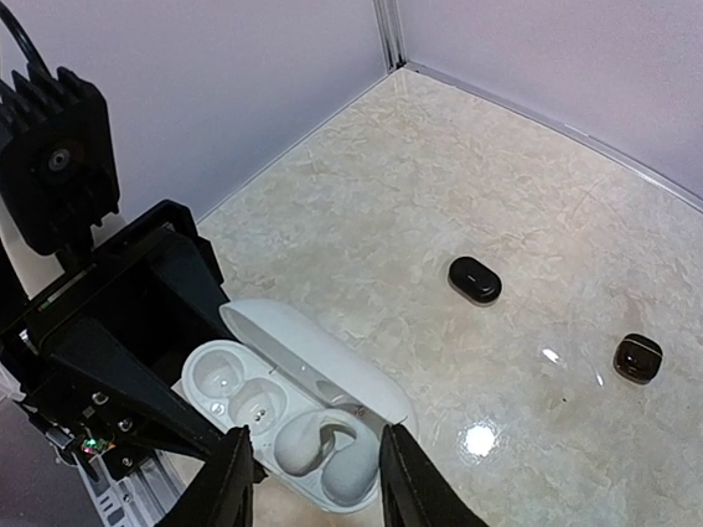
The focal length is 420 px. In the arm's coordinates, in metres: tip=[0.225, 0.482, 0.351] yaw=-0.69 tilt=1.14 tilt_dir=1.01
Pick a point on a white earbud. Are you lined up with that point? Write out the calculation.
White earbud: pixel (301, 449)
Spot straight below the gripper: (323, 450)
Error right in the picture ≈ -0.005 m
Error up in the picture ≈ 0.000 m
Picture right, in the arm's axes = (cos(yaw), sin(yaw)) = (cos(-0.69), sin(-0.69)) = (0.771, -0.637)
Picture up, in the arm's axes = (-sin(yaw), cos(yaw)) = (0.637, 0.771)
Move = error right × picture right + error up × picture up = -0.005 × (0.771, -0.637) + 0.000 × (0.637, 0.771) = (-0.004, 0.003) m
New position = tip + move = (0.225, 0.482) + (-0.004, 0.003) = (0.221, 0.485) m
Distance to move = √((-0.004)² + 0.003²) = 0.005 m
Lined up (within 0.02 m)? 0.005 < 0.02, so yes
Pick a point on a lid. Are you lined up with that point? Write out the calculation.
Lid: pixel (315, 360)
Spot straight below the gripper: (323, 450)
Error right in the picture ≈ 0.002 m
Error up in the picture ≈ 0.021 m
Picture right, in the arm's axes = (cos(yaw), sin(yaw)) = (cos(-0.69), sin(-0.69)) = (0.771, -0.637)
Picture up, in the arm's axes = (-sin(yaw), cos(yaw)) = (0.637, 0.771)
Move = error right × picture right + error up × picture up = 0.002 × (0.771, -0.637) + 0.021 × (0.637, 0.771) = (0.015, 0.015) m
New position = tip + move = (0.225, 0.482) + (0.015, 0.015) = (0.240, 0.497) m
Distance to move = √(0.015² + 0.015²) = 0.021 m
Lined up (within 0.02 m)? 0.021 ≥ 0.02, so no
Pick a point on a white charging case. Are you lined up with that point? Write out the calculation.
White charging case: pixel (285, 371)
Spot straight below the gripper: (323, 450)
Error right in the picture ≈ -0.010 m
Error up in the picture ≈ 0.023 m
Picture right, in the arm's axes = (cos(yaw), sin(yaw)) = (cos(-0.69), sin(-0.69)) = (0.771, -0.637)
Picture up, in the arm's axes = (-sin(yaw), cos(yaw)) = (0.637, 0.771)
Move = error right × picture right + error up × picture up = -0.010 × (0.771, -0.637) + 0.023 × (0.637, 0.771) = (0.007, 0.024) m
New position = tip + move = (0.225, 0.482) + (0.007, 0.024) = (0.232, 0.506) m
Distance to move = √(0.007² + 0.024²) = 0.025 m
Lined up (within 0.02 m)? 0.025 ≥ 0.02, so no
